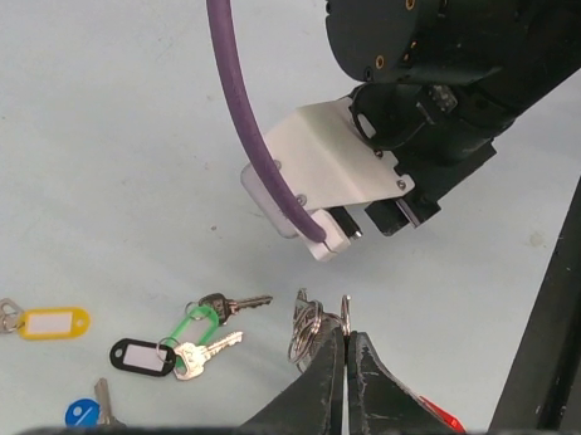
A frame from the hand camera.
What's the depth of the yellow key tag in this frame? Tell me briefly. Close to 34.2 cm.
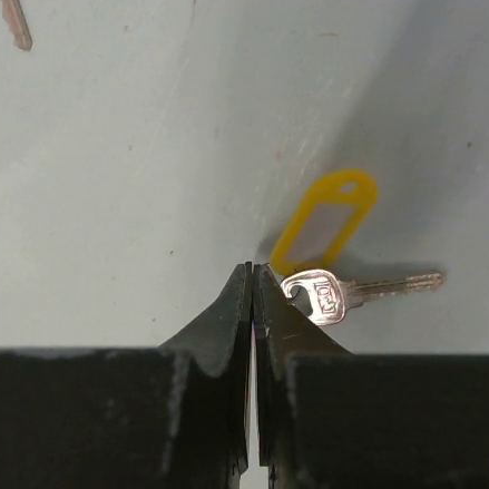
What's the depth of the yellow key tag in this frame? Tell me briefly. Close to 13.9 cm.
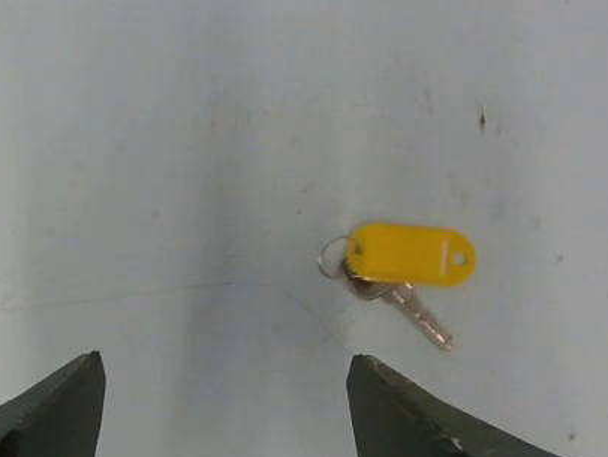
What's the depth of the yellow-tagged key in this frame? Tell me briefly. Close to 22.6 cm.
